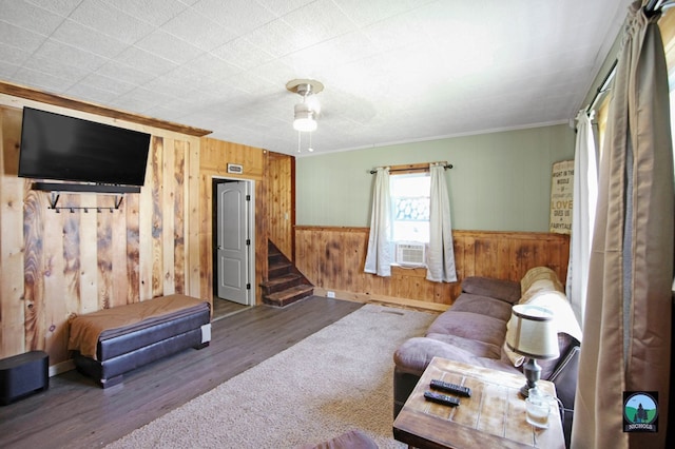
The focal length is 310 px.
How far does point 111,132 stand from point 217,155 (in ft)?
5.16

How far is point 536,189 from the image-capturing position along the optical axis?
12.8 feet

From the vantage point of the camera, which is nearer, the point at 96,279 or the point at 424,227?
the point at 96,279

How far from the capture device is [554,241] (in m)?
3.78

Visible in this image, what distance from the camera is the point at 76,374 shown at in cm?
291

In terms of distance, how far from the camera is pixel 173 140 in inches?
150

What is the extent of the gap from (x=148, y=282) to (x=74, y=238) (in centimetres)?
87

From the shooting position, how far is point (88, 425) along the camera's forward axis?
86.2 inches

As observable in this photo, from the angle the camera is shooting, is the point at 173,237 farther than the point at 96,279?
Yes

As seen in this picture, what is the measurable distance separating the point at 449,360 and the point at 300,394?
128 centimetres

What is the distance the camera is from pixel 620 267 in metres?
1.05

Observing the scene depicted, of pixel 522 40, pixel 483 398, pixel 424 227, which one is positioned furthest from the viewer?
pixel 424 227

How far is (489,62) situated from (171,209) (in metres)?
3.64

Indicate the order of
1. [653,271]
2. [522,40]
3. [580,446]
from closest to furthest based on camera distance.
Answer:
[653,271]
[580,446]
[522,40]

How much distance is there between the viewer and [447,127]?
397 cm

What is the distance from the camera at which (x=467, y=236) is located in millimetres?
4332

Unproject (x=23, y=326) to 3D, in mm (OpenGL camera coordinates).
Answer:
(-2738, -888, -2729)

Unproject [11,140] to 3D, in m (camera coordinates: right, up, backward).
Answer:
(-2.76, 0.71, -2.65)

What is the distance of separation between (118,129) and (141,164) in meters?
0.41

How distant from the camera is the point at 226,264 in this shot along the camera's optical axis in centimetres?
540

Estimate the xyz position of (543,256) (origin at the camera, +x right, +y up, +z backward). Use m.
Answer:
(2.54, -0.40, -3.85)

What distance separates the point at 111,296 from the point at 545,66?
4465 millimetres

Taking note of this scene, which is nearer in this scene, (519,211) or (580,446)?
(580,446)
